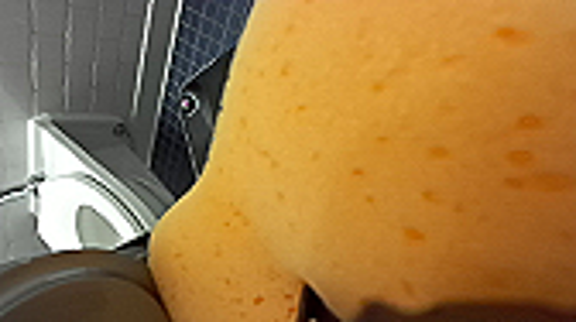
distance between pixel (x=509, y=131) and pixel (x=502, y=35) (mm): 15
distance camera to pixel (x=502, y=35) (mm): 46
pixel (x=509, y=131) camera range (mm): 48
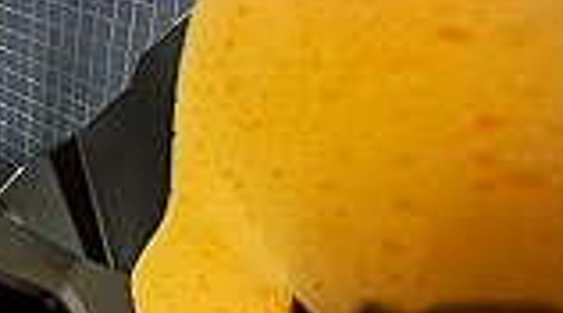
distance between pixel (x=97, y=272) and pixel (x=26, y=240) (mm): 59
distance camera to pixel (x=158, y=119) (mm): 330
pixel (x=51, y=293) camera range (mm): 235
